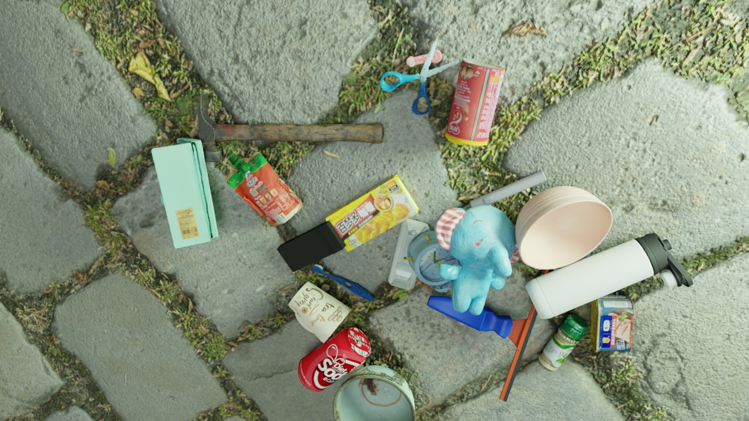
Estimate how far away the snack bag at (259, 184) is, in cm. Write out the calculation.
Edge pixels: (230, 153), (288, 220)
Actual span across the line of sight ≈ 15.7 cm
Span in the image = √((288 - 230)² + (220 - 153)²) = 89 px
Focal length ≈ 540 px
Depth = focal length · actual span / span in the image = 540 · 15.7 / 89 = 95.3 cm
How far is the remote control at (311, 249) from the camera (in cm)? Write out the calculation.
Edge pixels: (284, 261), (337, 232)
Actual span across the line of sight ≈ 11.0 cm
Span in the image = √((337 - 284)² + (261 - 232)²) = 60 px
Depth = focal length · actual span / span in the image = 540 · 11.0 / 60 = 99.0 cm
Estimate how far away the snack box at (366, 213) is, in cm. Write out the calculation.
Edge pixels: (339, 234), (408, 192)
Actual span across the line of sight ≈ 14.4 cm
Span in the image = √((408 - 339)² + (234 - 192)²) = 81 px
Depth = focal length · actual span / span in the image = 540 · 14.4 / 81 = 96.0 cm
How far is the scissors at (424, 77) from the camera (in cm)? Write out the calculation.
Edge pixels: (455, 60), (416, 114)
Actual span across the line of sight ≈ 10.5 cm
Span in the image = √((455 - 416)² + (114 - 60)²) = 67 px
Depth = focal length · actual span / span in the image = 540 · 10.5 / 67 = 84.6 cm
